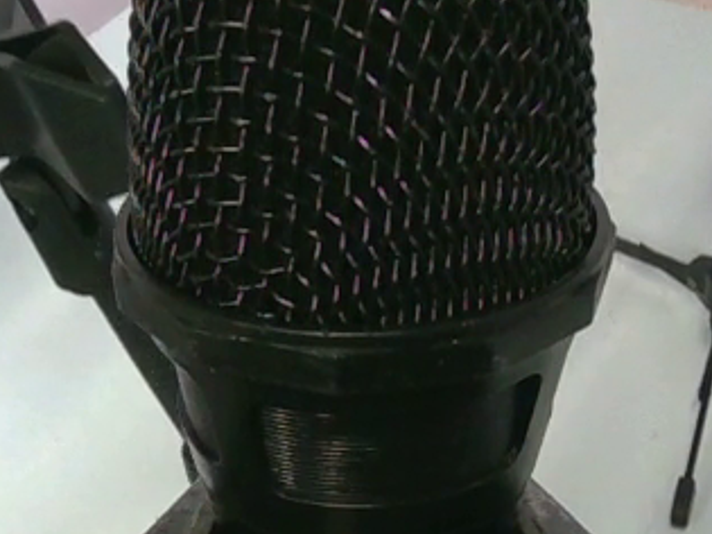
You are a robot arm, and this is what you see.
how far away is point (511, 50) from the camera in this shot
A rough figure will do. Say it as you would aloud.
nine centimetres
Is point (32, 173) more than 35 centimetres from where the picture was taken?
no
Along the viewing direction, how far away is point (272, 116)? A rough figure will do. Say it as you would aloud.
eight centimetres
